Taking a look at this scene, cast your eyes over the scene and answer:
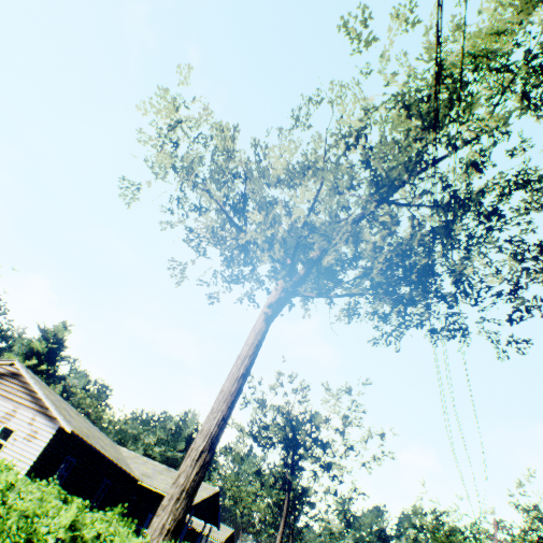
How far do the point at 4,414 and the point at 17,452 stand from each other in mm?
2681

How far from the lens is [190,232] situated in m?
15.2

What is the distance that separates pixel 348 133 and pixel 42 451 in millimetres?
19825

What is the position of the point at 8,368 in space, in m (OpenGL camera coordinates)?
(-16.24, -5.96, -19.60)

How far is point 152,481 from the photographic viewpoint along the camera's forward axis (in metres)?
23.9

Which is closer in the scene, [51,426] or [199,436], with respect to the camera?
[199,436]

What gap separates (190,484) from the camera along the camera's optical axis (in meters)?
7.19

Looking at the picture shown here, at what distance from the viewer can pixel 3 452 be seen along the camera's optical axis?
16.0 metres

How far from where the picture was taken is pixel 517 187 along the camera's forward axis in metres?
12.0

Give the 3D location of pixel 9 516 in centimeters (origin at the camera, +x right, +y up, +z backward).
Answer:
(-377, -352, -442)

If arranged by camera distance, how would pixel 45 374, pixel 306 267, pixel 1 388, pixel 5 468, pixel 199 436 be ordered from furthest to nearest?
pixel 45 374
pixel 1 388
pixel 306 267
pixel 199 436
pixel 5 468

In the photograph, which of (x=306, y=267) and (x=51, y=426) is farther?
(x=51, y=426)

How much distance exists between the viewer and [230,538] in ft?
172

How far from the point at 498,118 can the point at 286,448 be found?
38.1 m

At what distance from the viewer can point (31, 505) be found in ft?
15.2

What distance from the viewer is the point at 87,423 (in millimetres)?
23931

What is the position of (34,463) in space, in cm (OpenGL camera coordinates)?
(-1191, -968, -1575)

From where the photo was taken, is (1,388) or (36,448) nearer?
(36,448)

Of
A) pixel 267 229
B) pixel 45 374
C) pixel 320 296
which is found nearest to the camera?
pixel 267 229

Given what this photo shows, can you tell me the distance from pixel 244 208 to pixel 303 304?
7.75 metres

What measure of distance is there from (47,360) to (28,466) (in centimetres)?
5216

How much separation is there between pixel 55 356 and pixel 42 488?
215 ft

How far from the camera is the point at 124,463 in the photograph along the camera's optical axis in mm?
22878
